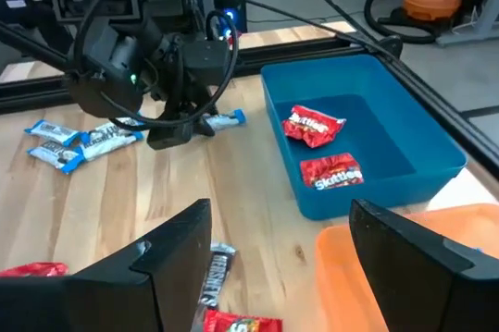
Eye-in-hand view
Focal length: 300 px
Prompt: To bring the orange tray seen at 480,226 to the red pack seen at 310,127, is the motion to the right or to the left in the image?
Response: Left

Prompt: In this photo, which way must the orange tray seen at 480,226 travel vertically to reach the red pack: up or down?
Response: Up

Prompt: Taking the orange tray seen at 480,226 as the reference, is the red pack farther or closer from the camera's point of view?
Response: Farther

